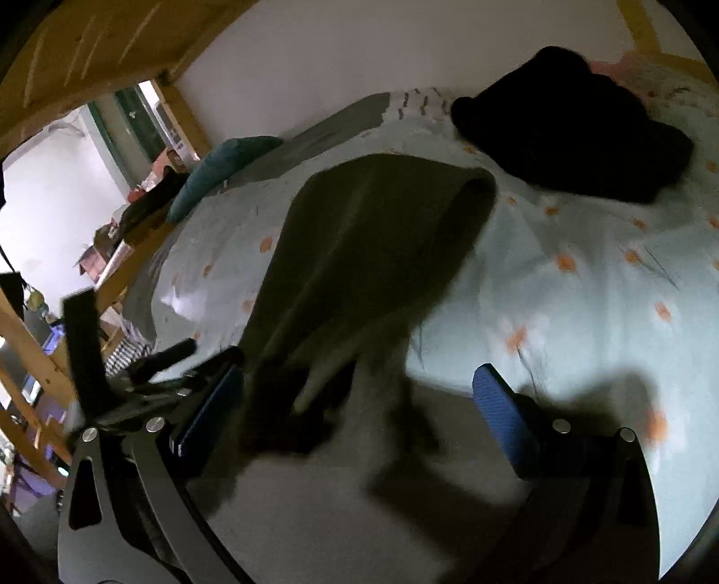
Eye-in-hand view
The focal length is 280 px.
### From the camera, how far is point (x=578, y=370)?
~13.3 cm

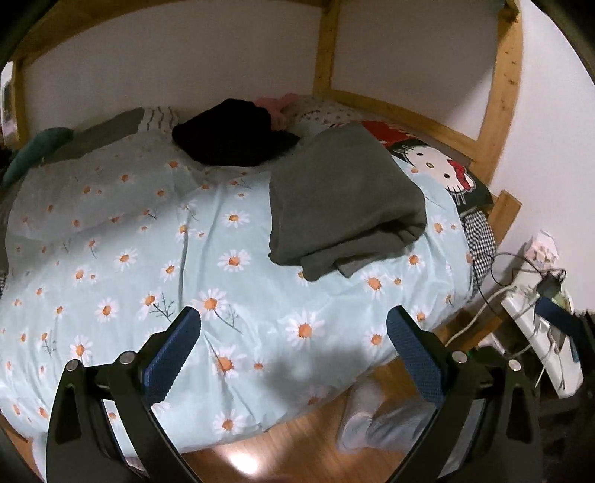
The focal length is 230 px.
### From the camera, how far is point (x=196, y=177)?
~60.9 cm

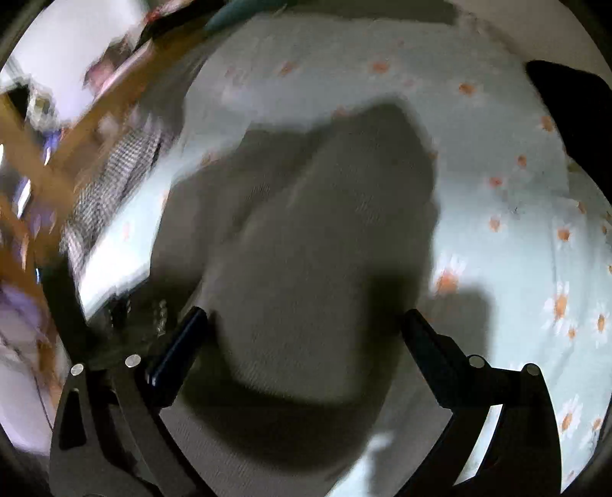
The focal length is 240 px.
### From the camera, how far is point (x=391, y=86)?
~26.9 cm

